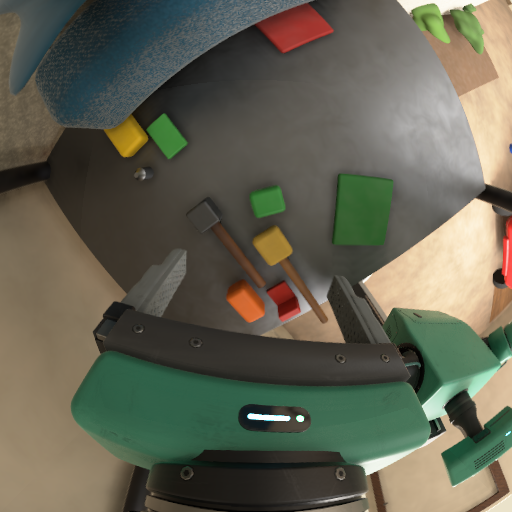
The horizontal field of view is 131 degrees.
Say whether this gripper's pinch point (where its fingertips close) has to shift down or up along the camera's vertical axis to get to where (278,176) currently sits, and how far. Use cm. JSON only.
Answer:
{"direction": "up", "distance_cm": 16.5}

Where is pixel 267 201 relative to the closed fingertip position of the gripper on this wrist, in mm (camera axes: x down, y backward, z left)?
(-112, -230, -18)

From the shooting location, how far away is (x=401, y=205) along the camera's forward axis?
41.9 centimetres

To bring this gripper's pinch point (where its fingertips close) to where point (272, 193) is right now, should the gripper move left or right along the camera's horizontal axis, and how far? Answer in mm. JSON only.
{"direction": "right", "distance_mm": 26}

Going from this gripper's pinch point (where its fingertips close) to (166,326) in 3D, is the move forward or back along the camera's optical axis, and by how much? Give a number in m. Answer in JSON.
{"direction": "back", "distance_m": 0.094}

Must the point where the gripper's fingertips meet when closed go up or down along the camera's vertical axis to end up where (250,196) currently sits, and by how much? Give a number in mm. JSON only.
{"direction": "up", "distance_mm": 121}

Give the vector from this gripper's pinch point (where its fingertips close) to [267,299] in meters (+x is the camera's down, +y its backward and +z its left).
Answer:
(0.089, -0.359, -0.024)

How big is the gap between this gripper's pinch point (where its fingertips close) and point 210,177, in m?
0.309

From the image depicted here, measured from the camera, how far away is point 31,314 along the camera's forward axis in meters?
0.329

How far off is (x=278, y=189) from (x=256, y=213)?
0.195ft

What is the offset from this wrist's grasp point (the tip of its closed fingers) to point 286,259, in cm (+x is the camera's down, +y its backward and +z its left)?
(-0.7, -29.3, -6.0)

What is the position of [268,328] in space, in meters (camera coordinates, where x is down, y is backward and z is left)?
(0.189, -0.563, -0.033)

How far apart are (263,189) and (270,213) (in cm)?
4.6

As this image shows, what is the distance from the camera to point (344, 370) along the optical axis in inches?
2.57

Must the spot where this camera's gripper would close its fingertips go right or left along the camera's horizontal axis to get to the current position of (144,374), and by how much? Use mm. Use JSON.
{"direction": "left", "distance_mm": 34}

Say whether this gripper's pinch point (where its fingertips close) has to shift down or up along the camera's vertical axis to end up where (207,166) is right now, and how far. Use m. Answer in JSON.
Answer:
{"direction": "up", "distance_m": 0.186}

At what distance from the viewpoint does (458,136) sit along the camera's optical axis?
33.2 centimetres

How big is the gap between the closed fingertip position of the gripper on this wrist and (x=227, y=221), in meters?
0.300

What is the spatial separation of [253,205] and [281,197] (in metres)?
0.053

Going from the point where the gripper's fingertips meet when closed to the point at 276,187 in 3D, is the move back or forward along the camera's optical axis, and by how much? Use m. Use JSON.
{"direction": "forward", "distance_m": 0.222}
